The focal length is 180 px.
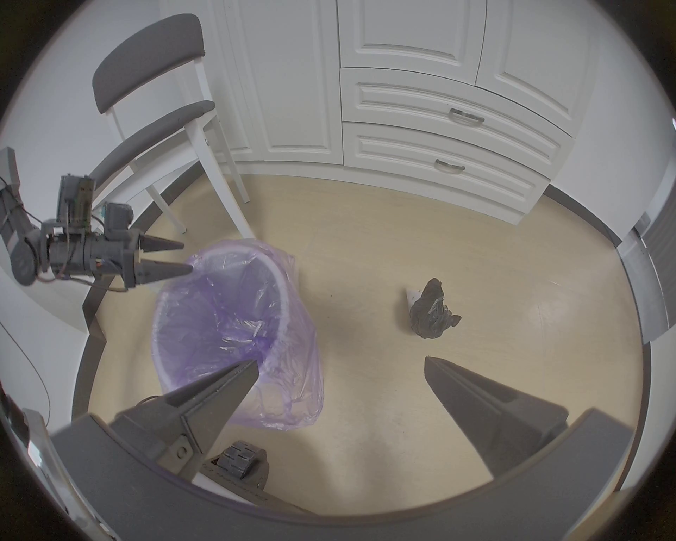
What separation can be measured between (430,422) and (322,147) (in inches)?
36.48

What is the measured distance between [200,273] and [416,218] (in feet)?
2.164

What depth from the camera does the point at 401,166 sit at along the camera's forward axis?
60.8 centimetres

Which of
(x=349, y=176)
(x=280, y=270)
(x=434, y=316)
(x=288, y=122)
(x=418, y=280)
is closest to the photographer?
(x=280, y=270)

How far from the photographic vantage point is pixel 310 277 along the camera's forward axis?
513mm

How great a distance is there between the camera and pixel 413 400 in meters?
0.331

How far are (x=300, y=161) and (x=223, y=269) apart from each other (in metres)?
0.687

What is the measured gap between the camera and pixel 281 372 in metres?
0.177

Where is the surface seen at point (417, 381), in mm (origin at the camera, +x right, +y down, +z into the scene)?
(178, 247, 353)

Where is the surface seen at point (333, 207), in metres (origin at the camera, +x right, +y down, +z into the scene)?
(-0.015, -0.238, 0.670)

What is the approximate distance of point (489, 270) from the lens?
0.491 m

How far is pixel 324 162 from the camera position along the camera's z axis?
27.71 inches

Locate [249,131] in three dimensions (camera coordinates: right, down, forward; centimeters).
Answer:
(-39.1, -61.8, 63.8)

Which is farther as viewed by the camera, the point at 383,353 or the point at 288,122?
the point at 288,122

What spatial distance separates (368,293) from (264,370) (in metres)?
0.349

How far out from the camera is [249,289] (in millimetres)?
259

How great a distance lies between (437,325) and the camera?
0.271m

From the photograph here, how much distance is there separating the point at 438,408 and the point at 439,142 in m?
0.755

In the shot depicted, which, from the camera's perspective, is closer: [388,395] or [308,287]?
[388,395]

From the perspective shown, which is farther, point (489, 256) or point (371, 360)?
point (489, 256)

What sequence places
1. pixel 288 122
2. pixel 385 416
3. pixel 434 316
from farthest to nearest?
pixel 288 122 → pixel 385 416 → pixel 434 316

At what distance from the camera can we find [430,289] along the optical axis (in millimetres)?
310

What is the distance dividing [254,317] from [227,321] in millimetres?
63
